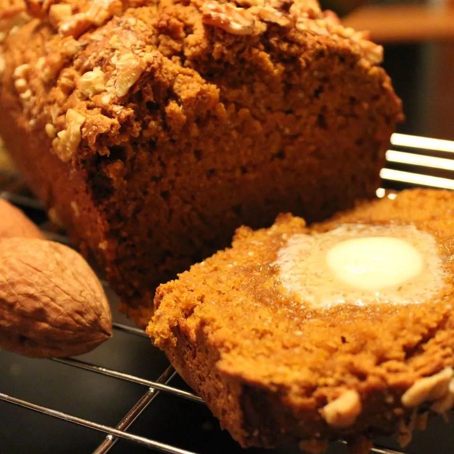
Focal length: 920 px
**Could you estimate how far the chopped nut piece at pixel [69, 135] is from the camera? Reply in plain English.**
From the viewpoint of this photo, the chopped nut piece at pixel [69, 135] is 10.9in away.

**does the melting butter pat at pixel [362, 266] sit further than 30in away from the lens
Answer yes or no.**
no

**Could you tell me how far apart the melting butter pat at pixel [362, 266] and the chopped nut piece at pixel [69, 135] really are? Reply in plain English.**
The vector from the melting butter pat at pixel [362, 266] to the chopped nut piece at pixel [69, 135] has a length of 3.7in.

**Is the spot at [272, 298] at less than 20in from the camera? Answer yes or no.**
yes

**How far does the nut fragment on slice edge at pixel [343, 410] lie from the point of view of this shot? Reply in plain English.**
In camera coordinates, the nut fragment on slice edge at pixel [343, 410] has a depth of 8.8in.

